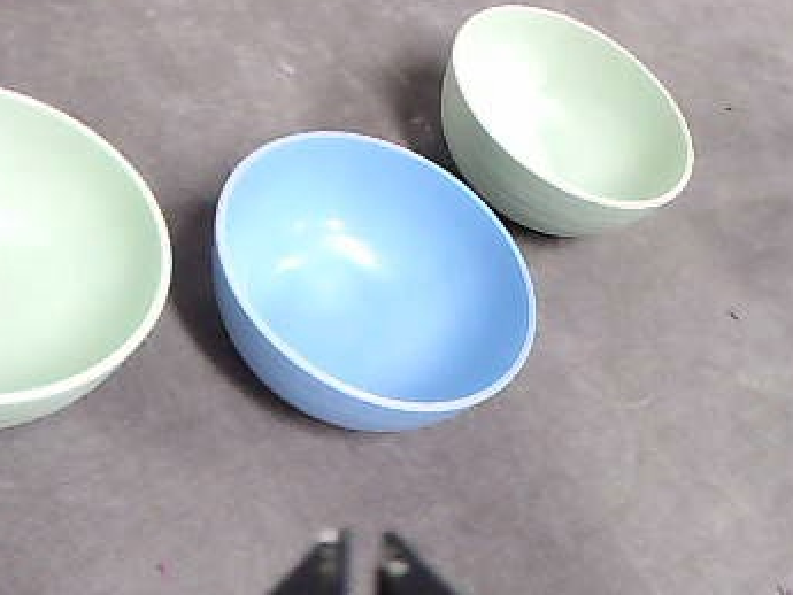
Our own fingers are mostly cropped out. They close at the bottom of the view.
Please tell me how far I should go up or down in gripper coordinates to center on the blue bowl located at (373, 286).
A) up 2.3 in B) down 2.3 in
B) down 2.3 in

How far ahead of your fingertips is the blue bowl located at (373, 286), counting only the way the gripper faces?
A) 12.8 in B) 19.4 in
A) 12.8 in

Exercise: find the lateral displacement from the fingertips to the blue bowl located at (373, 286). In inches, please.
right 0.2 in

